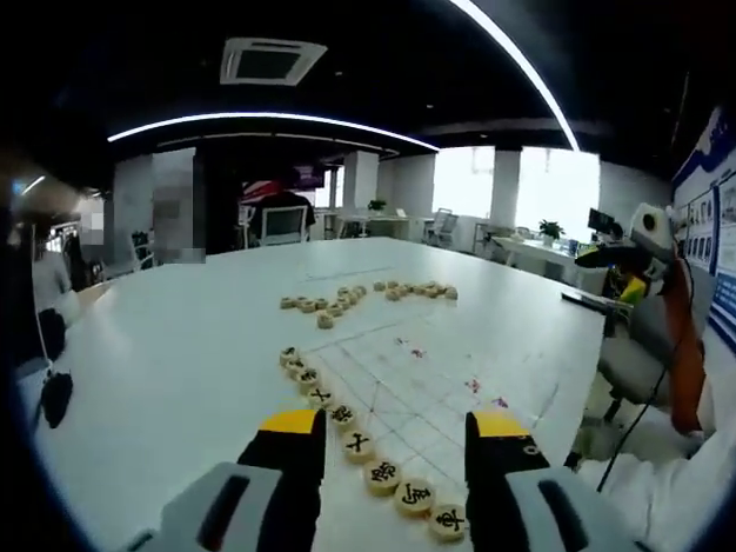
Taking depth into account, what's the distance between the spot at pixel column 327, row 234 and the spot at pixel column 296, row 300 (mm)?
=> 5119 mm
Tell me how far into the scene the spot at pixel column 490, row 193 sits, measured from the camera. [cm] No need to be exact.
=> The camera is 460 cm from the spot at pixel column 490, row 193.
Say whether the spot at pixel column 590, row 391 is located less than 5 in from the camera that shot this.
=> no
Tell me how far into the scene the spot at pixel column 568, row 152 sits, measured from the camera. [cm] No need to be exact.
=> Maybe 306 cm.
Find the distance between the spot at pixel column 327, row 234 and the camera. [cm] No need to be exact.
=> Roughly 540 cm from the viewpoint.
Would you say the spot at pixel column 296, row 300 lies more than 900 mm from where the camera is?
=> no
